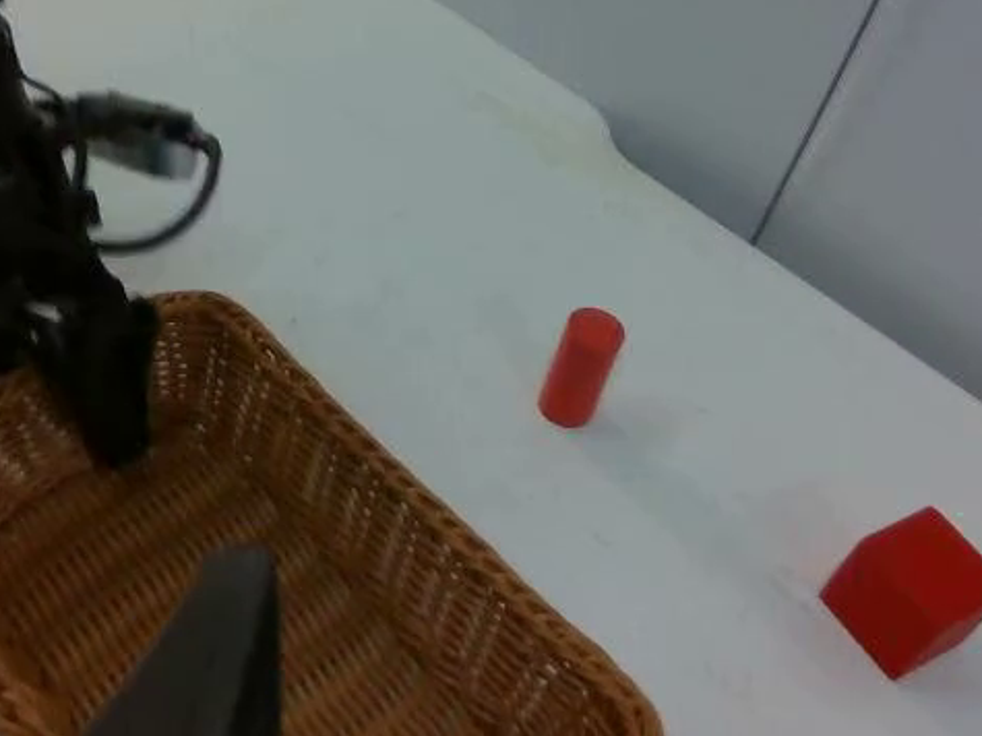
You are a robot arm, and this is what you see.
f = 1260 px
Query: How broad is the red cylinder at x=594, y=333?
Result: 3 centimeters
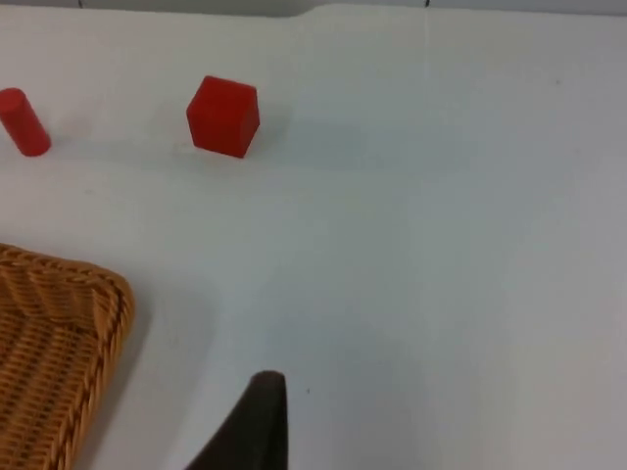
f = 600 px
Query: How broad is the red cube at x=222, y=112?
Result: 7 centimeters
